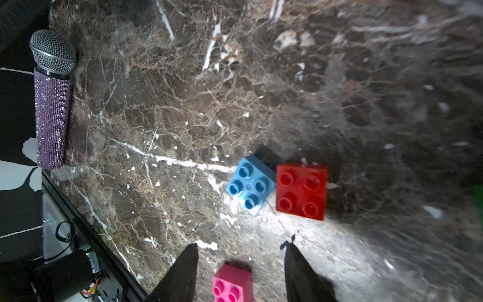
Depth to the pink brick @ (232, 283), please.
[A] 31cm
[B] 132cm
[C] 15cm
[D] 64cm
-> C
With the gripper opened to 5.9cm, will the blue brick @ (250, 184) fit between the fingers?
[A] Yes
[B] No
-> A
Depth of the microphone from the viewer?
[A] 29cm
[B] 70cm
[C] 19cm
[D] 45cm
-> A
Please tell me the depth of the red-orange brick @ (302, 192) as seen from the camera.
[A] 8cm
[B] 11cm
-> B
